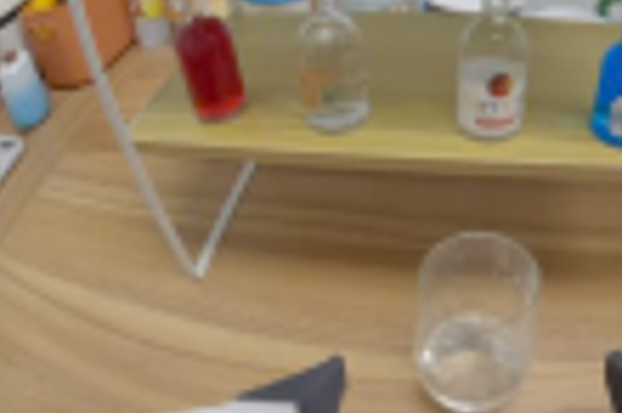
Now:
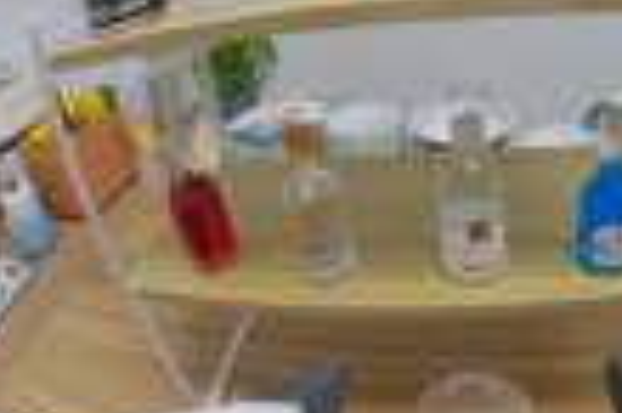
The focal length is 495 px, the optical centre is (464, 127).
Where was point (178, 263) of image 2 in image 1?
[180, 113]
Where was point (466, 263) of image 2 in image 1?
[482, 117]
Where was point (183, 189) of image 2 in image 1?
[193, 32]
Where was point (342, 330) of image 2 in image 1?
[340, 191]
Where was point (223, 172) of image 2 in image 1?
[233, 21]
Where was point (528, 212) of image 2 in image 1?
[544, 78]
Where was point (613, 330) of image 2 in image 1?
[610, 214]
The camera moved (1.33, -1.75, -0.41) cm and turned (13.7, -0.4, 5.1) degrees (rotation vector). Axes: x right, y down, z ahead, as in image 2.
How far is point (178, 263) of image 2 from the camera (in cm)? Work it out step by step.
In image 1: (180, 113)
Lens distortion: too large to triangulate
Estimated depth ≈ 30.5 cm
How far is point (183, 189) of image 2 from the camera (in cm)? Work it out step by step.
In image 1: (193, 32)
Lens distortion: too large to triangulate
Estimated depth ≈ 27.4 cm
